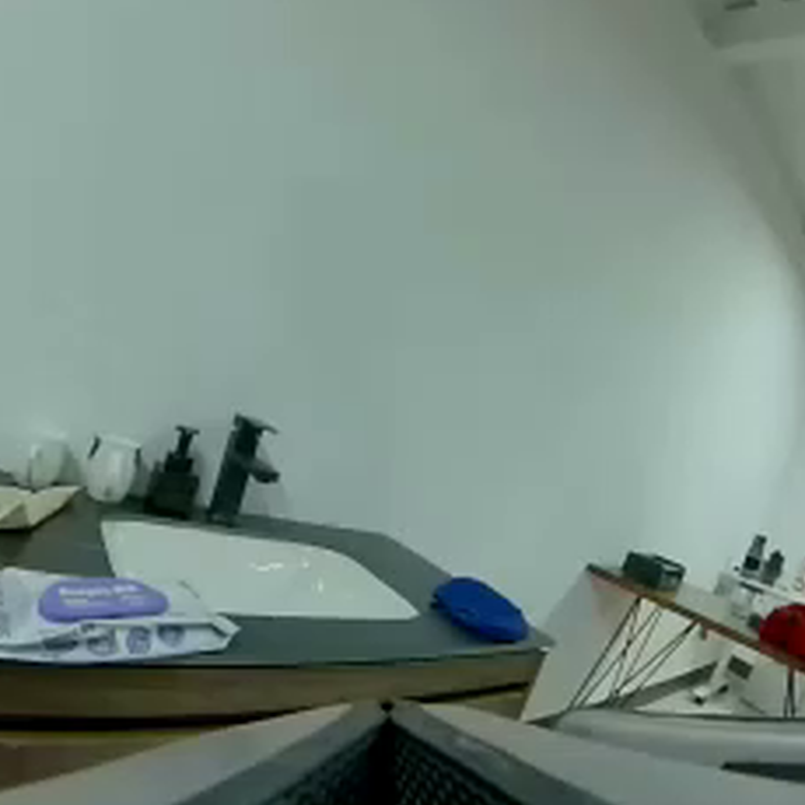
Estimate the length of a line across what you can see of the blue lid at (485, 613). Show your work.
Actual size ≈ 13.8 cm
Endpoints: (444, 584), (521, 639)
Size in pixels = √((521 − 444)² + (639 − 584)²) = 95 px
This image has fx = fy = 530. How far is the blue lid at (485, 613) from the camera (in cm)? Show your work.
Depth = focal length × actual size ÷ size in pixels = 530 × 13.8 ÷ 95 = 77.0 cm
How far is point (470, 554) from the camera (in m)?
1.314
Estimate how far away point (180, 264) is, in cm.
78.0
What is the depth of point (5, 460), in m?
0.697
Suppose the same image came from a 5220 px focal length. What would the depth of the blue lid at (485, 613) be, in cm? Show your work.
Depth = focal length × actual size ÷ size in pixels = 5220 × 13.8 ÷ 95 = 758.3 cm
